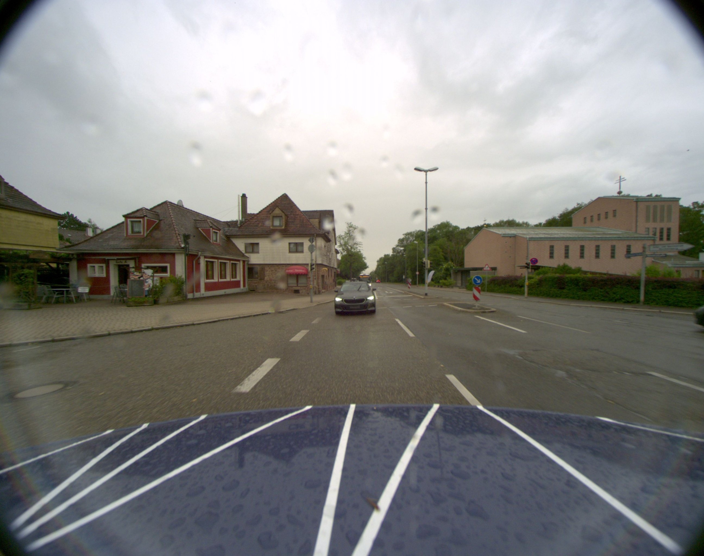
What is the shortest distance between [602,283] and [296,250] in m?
24.4

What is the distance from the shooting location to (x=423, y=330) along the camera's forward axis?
8164mm

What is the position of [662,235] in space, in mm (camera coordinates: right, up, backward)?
(55294, 8048, -44214)

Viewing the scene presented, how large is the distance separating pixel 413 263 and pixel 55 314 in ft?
212

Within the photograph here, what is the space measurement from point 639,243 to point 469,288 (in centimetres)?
3326

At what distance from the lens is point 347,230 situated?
46253mm

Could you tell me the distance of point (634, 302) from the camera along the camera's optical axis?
1456 centimetres

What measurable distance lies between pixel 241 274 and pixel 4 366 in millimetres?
19412

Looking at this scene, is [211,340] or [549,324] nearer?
[211,340]

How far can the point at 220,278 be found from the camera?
831 inches

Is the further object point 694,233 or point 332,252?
point 694,233

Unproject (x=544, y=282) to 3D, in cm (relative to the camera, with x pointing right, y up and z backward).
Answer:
(1578, -17, -2036)

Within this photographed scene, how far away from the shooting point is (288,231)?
2561cm

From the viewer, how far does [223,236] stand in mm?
24495

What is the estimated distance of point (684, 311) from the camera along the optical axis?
12737 mm

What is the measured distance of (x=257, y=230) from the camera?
25.8m

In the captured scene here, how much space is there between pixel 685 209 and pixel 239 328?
81040 millimetres

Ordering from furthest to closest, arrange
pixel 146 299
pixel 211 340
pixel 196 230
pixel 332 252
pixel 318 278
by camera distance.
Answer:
pixel 332 252 > pixel 318 278 > pixel 196 230 > pixel 146 299 > pixel 211 340

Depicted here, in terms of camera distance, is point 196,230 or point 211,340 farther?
point 196,230

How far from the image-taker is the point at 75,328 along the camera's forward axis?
8.55 meters

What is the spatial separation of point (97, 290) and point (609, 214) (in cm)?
7522

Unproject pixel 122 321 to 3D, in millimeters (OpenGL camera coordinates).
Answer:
(-9393, -1635, -10044)

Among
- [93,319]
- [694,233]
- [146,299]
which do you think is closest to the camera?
[93,319]
